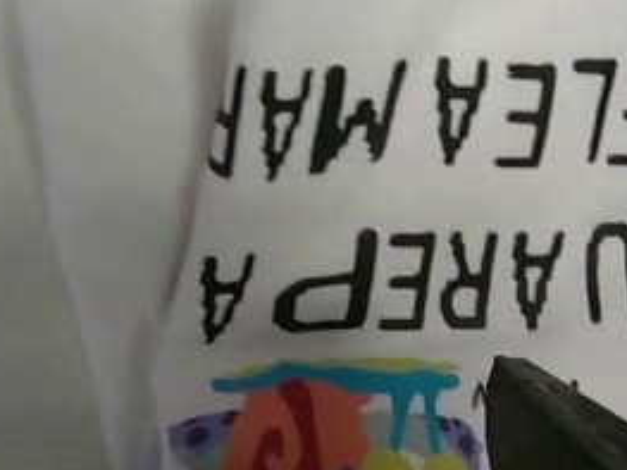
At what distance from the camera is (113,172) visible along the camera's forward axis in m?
0.190

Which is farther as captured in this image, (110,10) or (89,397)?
(89,397)

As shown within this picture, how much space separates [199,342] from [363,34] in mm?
66

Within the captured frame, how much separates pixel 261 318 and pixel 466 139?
53mm

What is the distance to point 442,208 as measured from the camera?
0.189 meters

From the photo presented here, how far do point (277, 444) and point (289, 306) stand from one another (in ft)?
0.089

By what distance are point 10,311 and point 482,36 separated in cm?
10.9

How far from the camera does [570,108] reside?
18.8cm

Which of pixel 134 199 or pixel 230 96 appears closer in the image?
pixel 230 96

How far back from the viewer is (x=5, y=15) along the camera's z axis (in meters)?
0.175

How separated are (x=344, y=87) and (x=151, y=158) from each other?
43 mm

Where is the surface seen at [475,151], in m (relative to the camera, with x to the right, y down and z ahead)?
(0.031, -0.016, 0.186)

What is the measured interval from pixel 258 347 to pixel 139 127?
1.98 inches

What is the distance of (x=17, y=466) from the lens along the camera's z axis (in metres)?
0.201

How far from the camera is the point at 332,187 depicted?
0.593 feet

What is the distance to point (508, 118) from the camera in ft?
0.604

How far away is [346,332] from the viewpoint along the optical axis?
0.191 meters

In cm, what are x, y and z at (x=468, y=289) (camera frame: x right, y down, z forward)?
(3.2, 1.1, 19.5)

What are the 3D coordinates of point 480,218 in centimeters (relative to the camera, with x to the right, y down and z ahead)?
(3.3, -0.3, 19.2)

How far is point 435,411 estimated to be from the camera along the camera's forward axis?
0.193m
